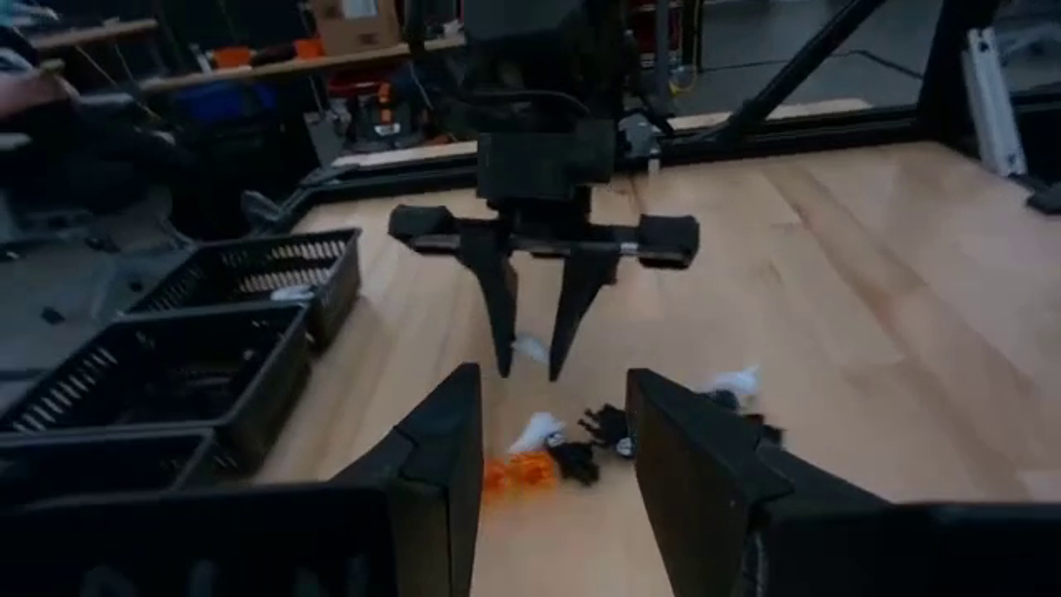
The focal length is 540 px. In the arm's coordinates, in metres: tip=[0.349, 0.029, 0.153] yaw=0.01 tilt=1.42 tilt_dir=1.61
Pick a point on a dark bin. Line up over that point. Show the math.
Dark bin: at (57, 470)
Where the gripper would land: below the picture
Offset right in the picture ≈ -0.277 m
Offset up in the picture ≈ 0.112 m
Picture right, in the arm's axes = (cos(yaw), sin(yaw)) = (cos(0.01), sin(0.01)) = (1.000, 0.010)
Picture up, in the arm's axes = (-sin(yaw), cos(yaw)) = (-0.010, 1.000)
Move = offset right * picture right + offset up * picture up = -0.277 * (1.000, 0.010) + 0.112 * (-0.010, 1.000) = (-0.278, 0.109) m
Target = tip + move = (0.349, 0.029) + (-0.278, 0.109) = (0.071, 0.138) m
Distance to move = sqrt((-0.278)^2 + 0.109^2) = 0.299 m
Lined up before the move (within 0.02 m)? 0.299 >= 0.02, so no
